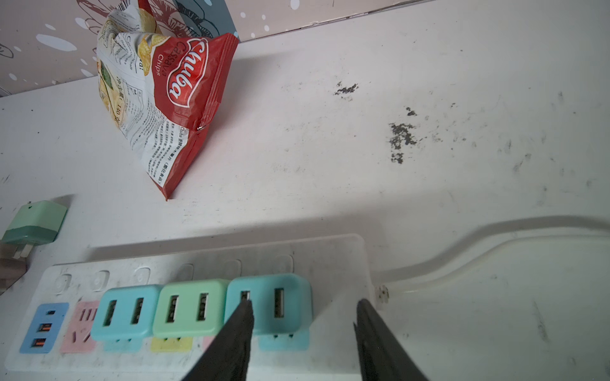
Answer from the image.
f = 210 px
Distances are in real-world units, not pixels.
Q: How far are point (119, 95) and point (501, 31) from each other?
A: Straight line: 49.7 centimetres.
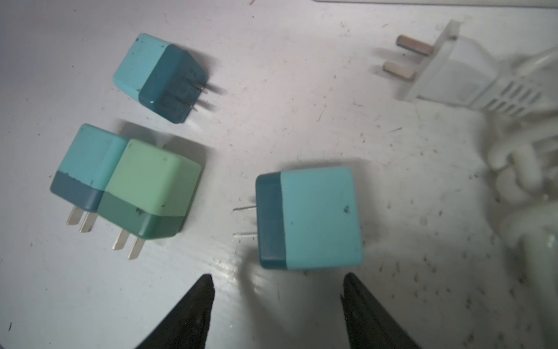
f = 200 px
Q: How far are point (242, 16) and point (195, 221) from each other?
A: Straight line: 14.1 centimetres.
